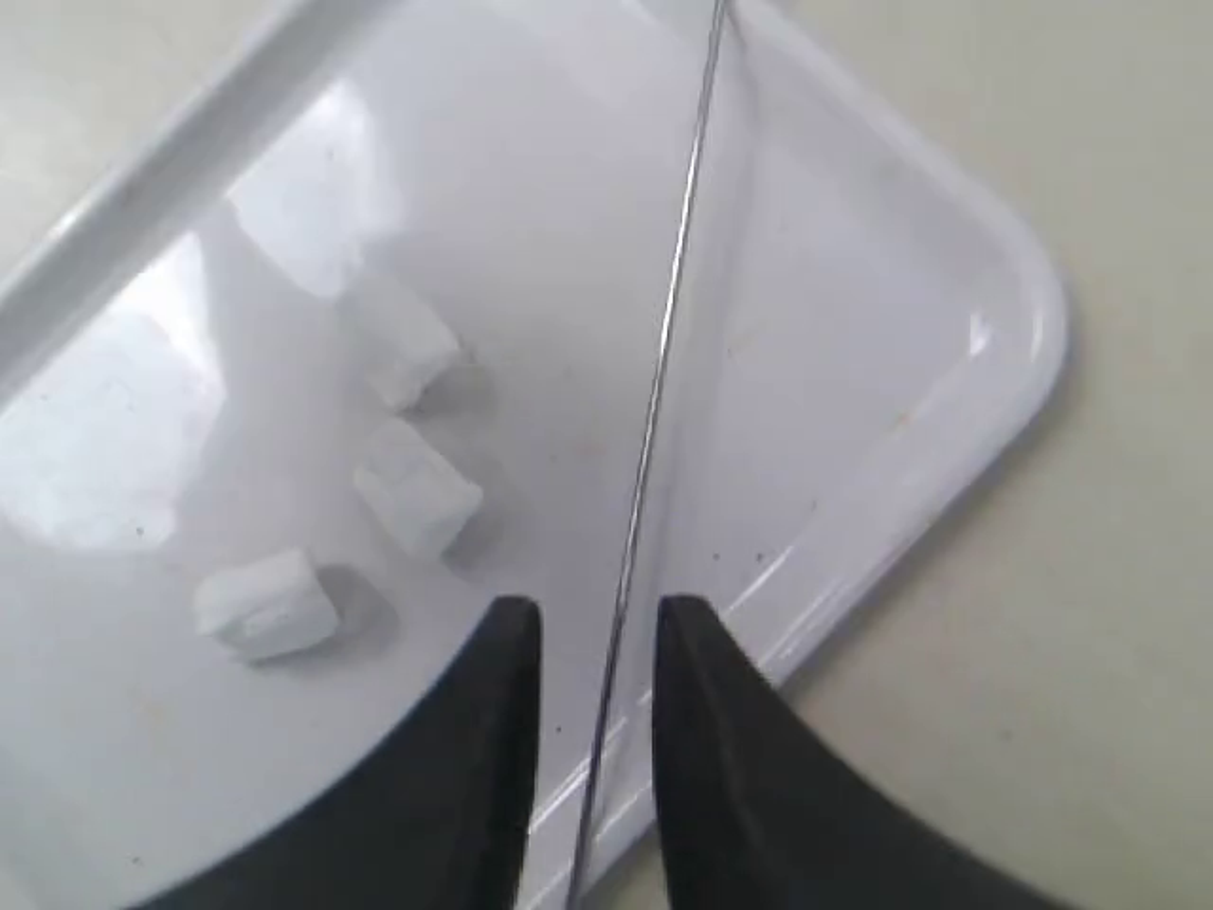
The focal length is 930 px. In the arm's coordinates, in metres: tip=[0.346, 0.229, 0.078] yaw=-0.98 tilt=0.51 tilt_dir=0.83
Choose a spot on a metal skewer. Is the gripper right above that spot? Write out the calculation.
Metal skewer: pixel (588, 835)
Spot straight below the gripper: (647, 613)
Error right in the picture: about -0.012 m
Error up in the picture: about -0.047 m
Picture right, in the arm's axes = (cos(yaw), sin(yaw)) = (cos(-0.98), sin(-0.98)) = (0.557, -0.830)
Picture up, in the arm's axes = (-sin(yaw), cos(yaw)) = (0.830, 0.557)
Move = error right * picture right + error up * picture up = -0.012 * (0.557, -0.830) + (-0.047) * (0.830, 0.557) = (-0.046, -0.016) m
New position = tip + move = (0.346, 0.229) + (-0.046, -0.016) = (0.300, 0.213) m
Length of the move = sqrt((-0.046)^2 + (-0.016)^2) = 0.049 m
Lined up (within 0.02 m)? 0.049 >= 0.02, so no
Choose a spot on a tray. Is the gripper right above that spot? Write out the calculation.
Tray: pixel (482, 152)
Spot straight below the gripper: (647, 613)
Error right in the picture: about -0.042 m
Error up in the picture: about 0.110 m
Picture right, in the arm's axes = (cos(yaw), sin(yaw)) = (cos(-0.98), sin(-0.98)) = (0.557, -0.830)
Picture up, in the arm's axes = (-sin(yaw), cos(yaw)) = (0.830, 0.557)
Move = error right * picture right + error up * picture up = -0.042 * (0.557, -0.830) + 0.110 * (0.830, 0.557) = (0.068, 0.096) m
New position = tip + move = (0.346, 0.229) + (0.068, 0.096) = (0.414, 0.325) m
Length of the move = sqrt(0.068^2 + 0.096^2) = 0.118 m
Lined up (within 0.02 m)? 0.118 >= 0.02, so no
